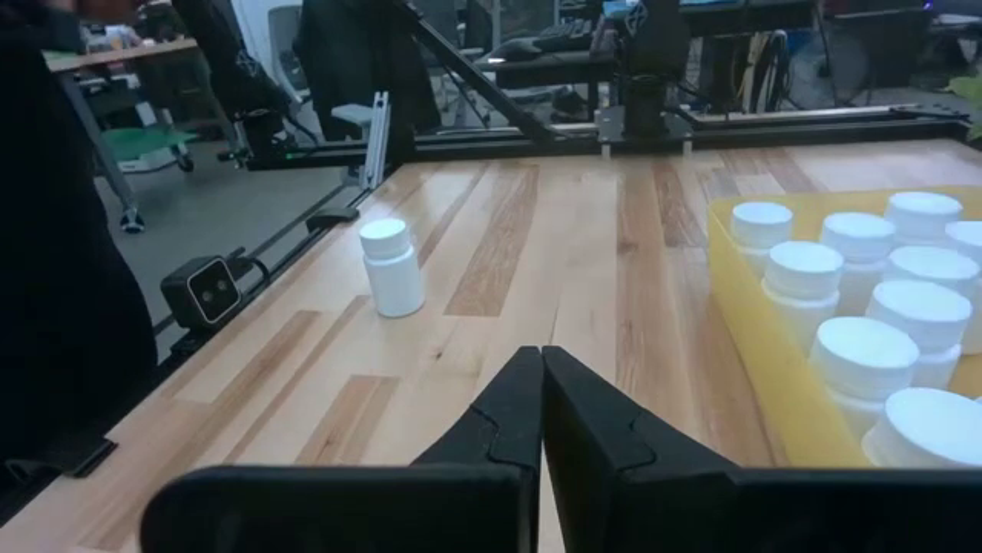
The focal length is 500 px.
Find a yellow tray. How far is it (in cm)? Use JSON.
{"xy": [806, 421], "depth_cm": 21.8}
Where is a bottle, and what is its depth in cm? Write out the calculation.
Pixel: (387, 245)
Edge pixels: (380, 220), (404, 315)
Apparent size = sqrt((404 - 380)^2 + (315 - 220)^2) = 98 px
Actual size ≈ 7.7 cm
Distance = focal length * actual size / apparent size = 500 * 7.7 / 98 = 39.3 cm
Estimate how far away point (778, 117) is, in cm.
70.3
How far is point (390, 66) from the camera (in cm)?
69.2
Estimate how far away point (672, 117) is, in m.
0.698
